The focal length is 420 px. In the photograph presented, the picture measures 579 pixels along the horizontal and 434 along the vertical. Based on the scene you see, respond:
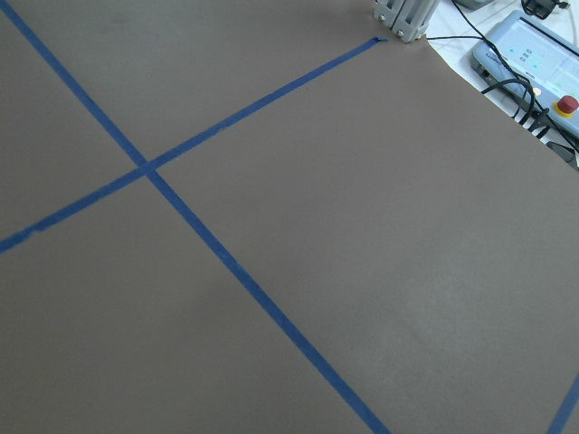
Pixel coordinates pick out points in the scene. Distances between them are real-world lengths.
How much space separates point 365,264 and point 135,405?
213mm

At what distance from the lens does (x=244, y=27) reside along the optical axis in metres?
0.494

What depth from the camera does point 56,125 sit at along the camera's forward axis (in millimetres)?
375

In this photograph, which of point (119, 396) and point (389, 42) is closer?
point (119, 396)

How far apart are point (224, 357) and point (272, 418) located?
0.179ft

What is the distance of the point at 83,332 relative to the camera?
29.7 cm

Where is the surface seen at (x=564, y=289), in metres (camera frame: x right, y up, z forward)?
(0.270, -0.073, 0.410)

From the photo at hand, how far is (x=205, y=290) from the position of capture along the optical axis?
0.331 metres

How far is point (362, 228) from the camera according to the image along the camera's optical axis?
392 millimetres

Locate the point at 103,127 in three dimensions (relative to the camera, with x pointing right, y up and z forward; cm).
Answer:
(-17.2, 8.2, 38.4)

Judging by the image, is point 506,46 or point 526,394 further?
point 506,46

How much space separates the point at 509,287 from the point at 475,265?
0.123ft

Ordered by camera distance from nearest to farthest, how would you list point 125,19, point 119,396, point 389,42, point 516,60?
point 119,396
point 125,19
point 389,42
point 516,60

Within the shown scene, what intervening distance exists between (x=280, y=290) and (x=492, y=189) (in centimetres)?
26.8

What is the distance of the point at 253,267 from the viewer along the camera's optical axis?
1.148 ft

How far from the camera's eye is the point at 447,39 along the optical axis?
748mm

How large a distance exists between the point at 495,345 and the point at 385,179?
18.2 cm

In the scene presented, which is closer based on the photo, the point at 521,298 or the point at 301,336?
the point at 301,336

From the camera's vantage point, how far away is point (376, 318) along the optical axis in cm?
35.1

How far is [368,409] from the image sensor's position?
0.315 m

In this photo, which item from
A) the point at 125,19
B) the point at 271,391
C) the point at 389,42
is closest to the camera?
the point at 271,391

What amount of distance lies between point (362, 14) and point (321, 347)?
0.443 metres

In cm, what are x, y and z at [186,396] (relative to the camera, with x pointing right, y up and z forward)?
(-7.2, -12.6, 29.2)
